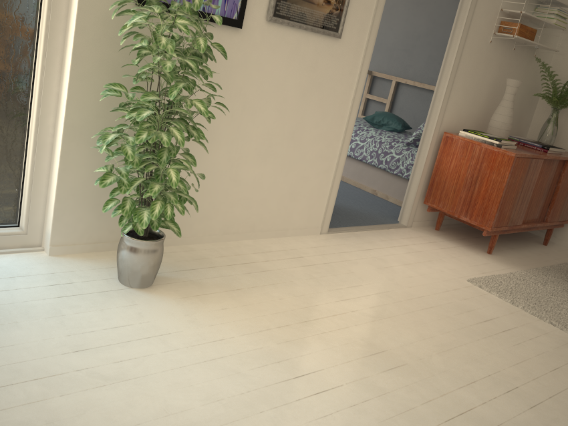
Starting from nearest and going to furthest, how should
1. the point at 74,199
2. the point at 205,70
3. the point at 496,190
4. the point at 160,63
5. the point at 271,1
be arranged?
the point at 160,63 < the point at 205,70 < the point at 74,199 < the point at 271,1 < the point at 496,190

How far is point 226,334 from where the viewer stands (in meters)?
2.25

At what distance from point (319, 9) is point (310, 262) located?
132 centimetres

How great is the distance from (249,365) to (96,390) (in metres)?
0.54

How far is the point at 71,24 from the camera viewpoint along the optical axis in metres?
2.32

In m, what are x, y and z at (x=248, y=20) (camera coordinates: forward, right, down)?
(2.81, -0.17, -0.92)

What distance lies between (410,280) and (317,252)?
534 millimetres

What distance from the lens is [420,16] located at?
18.8 feet

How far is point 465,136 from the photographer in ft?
13.2

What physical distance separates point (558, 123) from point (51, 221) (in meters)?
4.02

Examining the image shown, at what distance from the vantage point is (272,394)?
1.94 m

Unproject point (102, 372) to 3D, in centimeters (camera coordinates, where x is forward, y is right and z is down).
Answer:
(186, -57, 50)

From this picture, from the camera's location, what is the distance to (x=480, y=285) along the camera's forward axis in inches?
134

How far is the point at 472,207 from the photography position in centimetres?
398

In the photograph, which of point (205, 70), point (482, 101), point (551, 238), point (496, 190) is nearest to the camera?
point (205, 70)

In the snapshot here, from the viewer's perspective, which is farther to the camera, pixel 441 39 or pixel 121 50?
pixel 441 39

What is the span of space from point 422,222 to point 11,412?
3355 millimetres

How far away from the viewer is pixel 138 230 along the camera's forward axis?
2.35 m

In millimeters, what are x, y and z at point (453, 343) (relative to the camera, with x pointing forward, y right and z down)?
(2614, 743, 573)

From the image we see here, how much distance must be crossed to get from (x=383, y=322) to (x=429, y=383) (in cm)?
46

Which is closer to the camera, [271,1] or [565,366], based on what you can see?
[565,366]

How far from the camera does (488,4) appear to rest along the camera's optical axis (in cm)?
400

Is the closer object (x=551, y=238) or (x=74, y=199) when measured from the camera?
(x=74, y=199)
